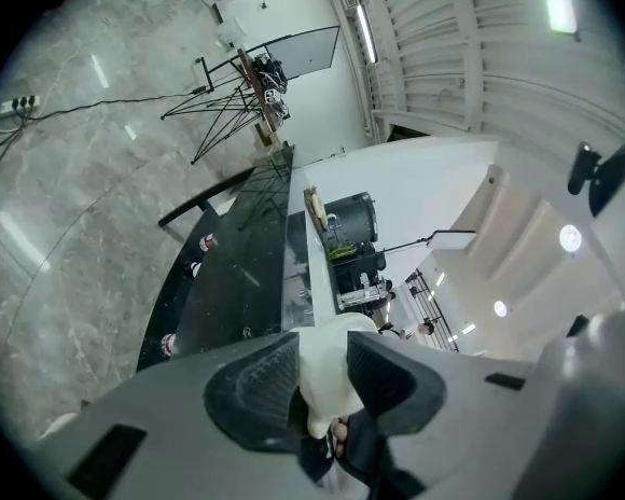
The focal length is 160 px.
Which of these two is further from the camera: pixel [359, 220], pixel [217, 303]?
Pixel [359, 220]
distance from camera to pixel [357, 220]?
1681 millimetres
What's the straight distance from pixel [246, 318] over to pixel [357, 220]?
1671 millimetres
